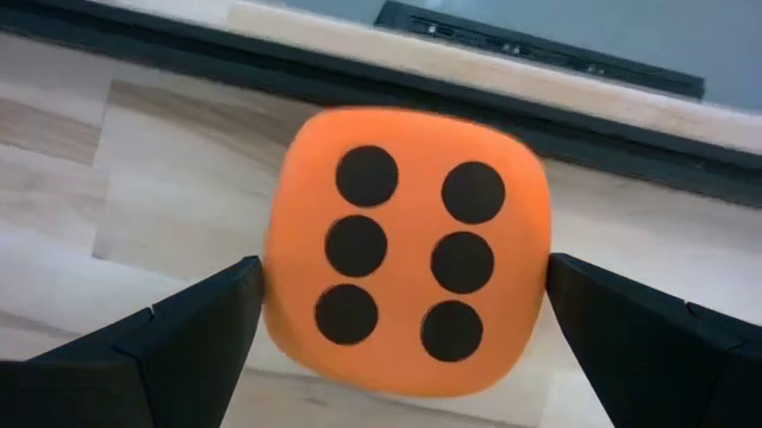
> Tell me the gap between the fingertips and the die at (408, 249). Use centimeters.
1 cm.
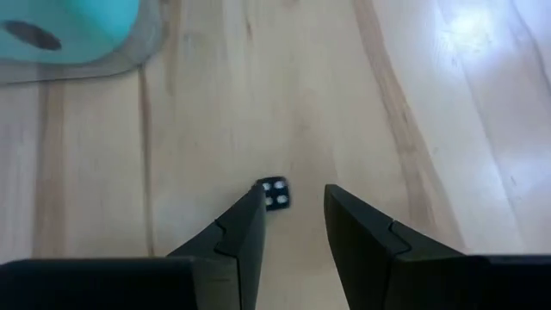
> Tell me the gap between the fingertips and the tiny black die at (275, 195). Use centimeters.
1 cm.
